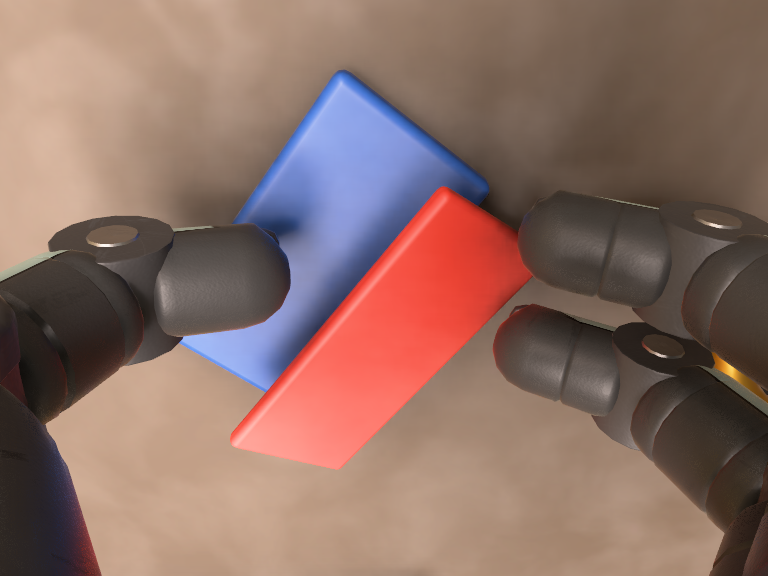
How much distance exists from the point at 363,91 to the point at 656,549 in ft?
0.67

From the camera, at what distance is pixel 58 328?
10.0cm

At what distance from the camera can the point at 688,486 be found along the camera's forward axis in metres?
0.11

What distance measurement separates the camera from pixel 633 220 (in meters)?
0.12

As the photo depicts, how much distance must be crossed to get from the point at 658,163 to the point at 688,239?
0.06 m

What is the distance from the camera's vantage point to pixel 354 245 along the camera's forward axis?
0.531ft

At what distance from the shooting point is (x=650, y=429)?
0.12 metres

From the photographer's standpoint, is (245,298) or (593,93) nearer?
(245,298)

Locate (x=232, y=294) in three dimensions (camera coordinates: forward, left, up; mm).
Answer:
(124, 32, -1)

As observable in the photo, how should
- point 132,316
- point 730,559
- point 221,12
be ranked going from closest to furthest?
1. point 730,559
2. point 132,316
3. point 221,12

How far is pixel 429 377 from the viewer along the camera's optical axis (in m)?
0.16

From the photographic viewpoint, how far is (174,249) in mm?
122

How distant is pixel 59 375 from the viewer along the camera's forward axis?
99 mm

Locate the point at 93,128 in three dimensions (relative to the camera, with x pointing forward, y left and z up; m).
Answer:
(0.156, 0.076, 0.042)

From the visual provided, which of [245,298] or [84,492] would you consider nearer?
[245,298]

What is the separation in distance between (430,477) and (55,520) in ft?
0.54

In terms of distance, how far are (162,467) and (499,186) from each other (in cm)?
15.4

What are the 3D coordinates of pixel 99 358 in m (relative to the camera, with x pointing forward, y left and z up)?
(0.107, 0.051, -0.013)

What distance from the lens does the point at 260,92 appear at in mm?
151

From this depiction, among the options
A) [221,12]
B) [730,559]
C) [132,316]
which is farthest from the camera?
[221,12]

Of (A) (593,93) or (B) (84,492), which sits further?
(B) (84,492)

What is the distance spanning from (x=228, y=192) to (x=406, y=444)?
0.344ft

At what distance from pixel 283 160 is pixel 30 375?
0.260 feet
